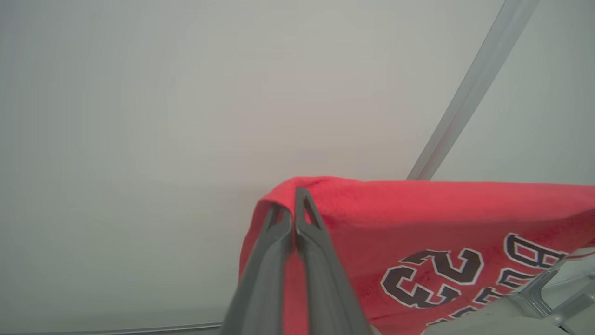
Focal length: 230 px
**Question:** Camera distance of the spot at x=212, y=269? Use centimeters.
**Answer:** I'd estimate 42.2 cm.

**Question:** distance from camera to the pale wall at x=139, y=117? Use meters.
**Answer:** 0.258 m.

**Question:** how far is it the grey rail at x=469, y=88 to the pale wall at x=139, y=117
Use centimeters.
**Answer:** ~48.0 cm

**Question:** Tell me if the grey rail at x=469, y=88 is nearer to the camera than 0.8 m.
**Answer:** yes

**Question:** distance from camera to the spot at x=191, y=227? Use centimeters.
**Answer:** About 36.1 cm from the camera.

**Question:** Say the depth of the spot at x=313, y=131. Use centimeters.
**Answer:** It's about 32.7 cm away.

